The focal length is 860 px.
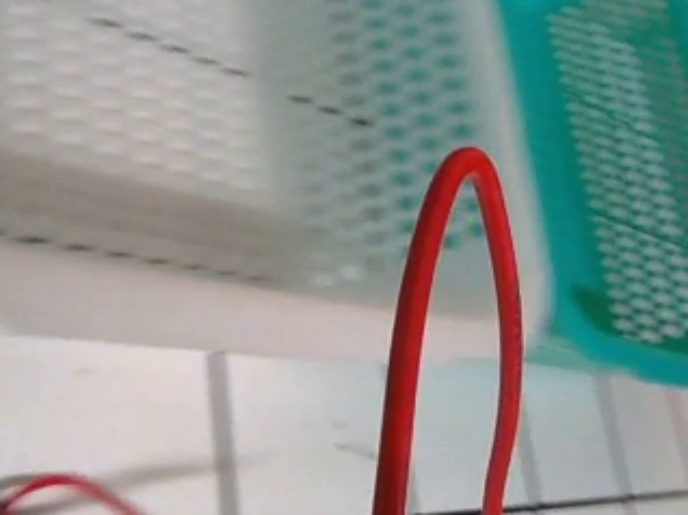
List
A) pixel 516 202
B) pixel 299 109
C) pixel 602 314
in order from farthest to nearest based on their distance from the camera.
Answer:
1. pixel 602 314
2. pixel 299 109
3. pixel 516 202

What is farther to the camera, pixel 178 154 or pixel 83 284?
pixel 178 154

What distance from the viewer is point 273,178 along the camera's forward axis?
14.67 inches

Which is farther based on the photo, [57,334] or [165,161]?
[165,161]

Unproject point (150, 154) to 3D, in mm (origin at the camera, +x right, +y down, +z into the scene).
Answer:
(-74, -39, 333)

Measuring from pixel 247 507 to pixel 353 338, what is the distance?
0.379 feet

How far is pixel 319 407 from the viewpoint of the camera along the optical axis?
35.7cm

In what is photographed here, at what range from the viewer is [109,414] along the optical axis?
11.34 inches

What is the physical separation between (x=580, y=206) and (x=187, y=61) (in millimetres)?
310

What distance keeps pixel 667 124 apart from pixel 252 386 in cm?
36.0

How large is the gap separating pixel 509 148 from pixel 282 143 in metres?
0.105

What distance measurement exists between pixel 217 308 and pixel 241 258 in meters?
0.151

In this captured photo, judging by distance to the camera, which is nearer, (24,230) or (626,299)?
(24,230)

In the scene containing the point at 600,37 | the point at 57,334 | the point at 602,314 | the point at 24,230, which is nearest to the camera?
the point at 57,334

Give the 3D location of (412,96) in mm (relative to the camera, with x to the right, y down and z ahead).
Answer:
(28, -65, 351)

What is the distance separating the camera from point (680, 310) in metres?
0.523

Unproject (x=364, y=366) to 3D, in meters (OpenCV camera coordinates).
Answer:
(0.009, 0.049, 0.385)

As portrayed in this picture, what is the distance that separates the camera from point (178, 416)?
1.005ft

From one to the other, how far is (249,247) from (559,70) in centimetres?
34.6

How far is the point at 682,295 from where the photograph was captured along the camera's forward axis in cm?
52.4

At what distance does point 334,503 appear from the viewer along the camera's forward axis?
345 mm

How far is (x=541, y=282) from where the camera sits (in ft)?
1.008

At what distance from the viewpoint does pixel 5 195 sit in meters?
0.283
